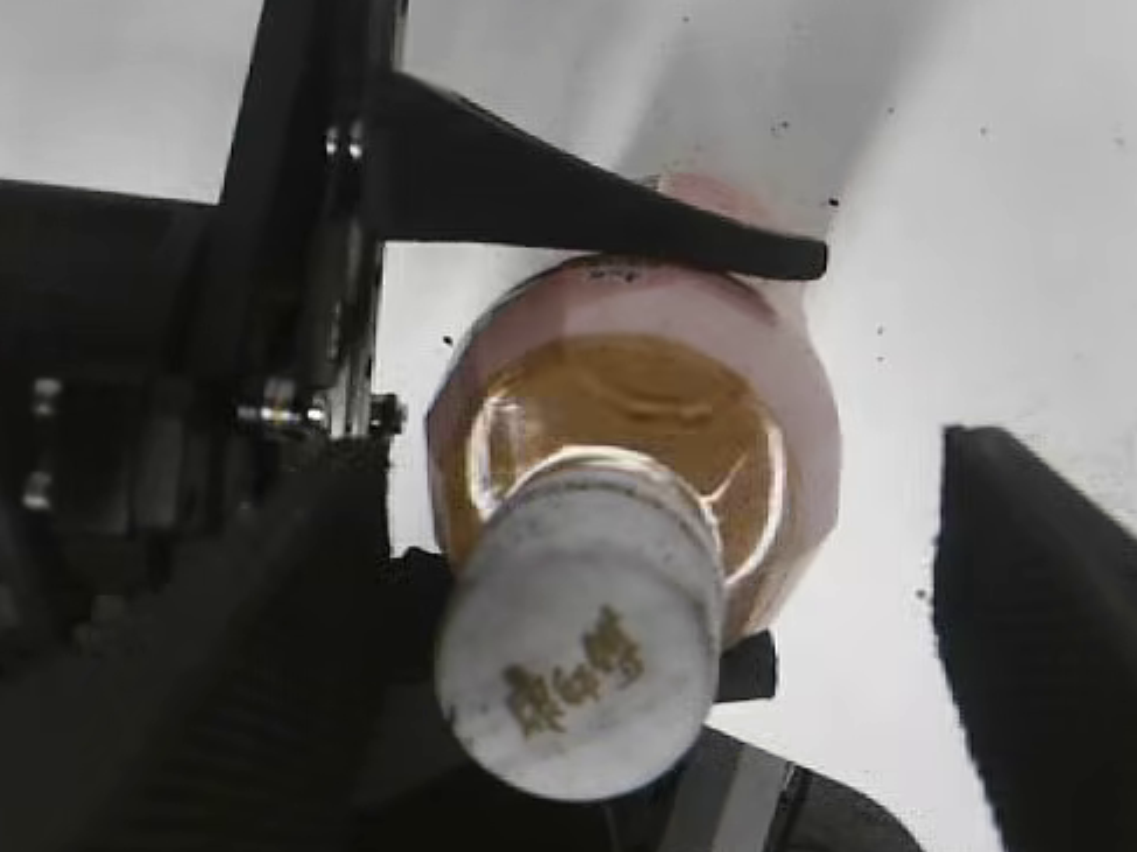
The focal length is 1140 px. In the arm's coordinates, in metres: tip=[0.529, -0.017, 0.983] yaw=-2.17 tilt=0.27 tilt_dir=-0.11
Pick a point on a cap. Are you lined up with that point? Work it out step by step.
Cap: at (584, 636)
Where the gripper would land: (674, 500)
Gap right in the picture ≈ -0.008 m
Gap up in the picture ≈ -0.011 m
Picture right, in the arm's axes = (cos(yaw), sin(yaw)) = (cos(-2.17), sin(-2.17)) = (-0.564, -0.826)
Picture up, in the arm's axes = (-sin(yaw), cos(yaw)) = (0.826, -0.564)
Move = gap right * picture right + gap up * picture up = -0.008 * (-0.564, -0.826) + (-0.011) * (0.826, -0.564) = (-0.005, 0.013) m
Target = tip + move = (0.529, -0.017) + (-0.005, 0.013) = (0.524, -0.004) m
Length of the move = sqrt((-0.005)^2 + 0.013^2) = 0.014 m
Lined up (within 0.02 m)? 0.014 < 0.02, so yes
